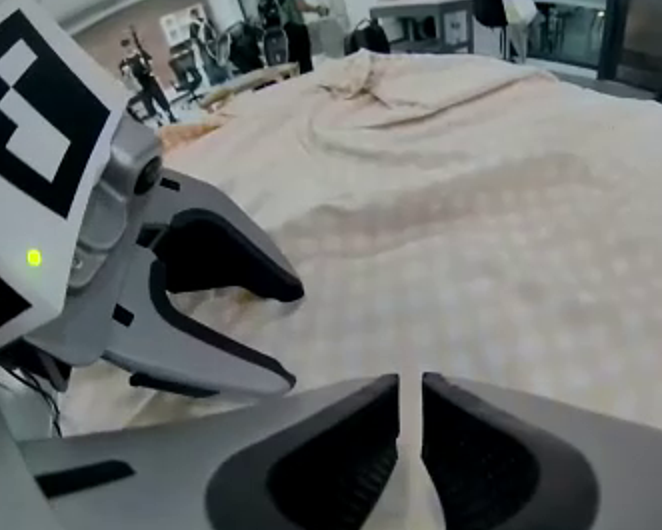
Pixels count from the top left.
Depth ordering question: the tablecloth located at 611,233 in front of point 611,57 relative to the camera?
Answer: yes
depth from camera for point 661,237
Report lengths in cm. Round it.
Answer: 13cm
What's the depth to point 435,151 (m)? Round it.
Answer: 0.26m
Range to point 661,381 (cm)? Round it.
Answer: 9cm
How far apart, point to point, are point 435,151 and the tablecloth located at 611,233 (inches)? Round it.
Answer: 7in
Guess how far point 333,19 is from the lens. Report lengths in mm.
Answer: 2883mm
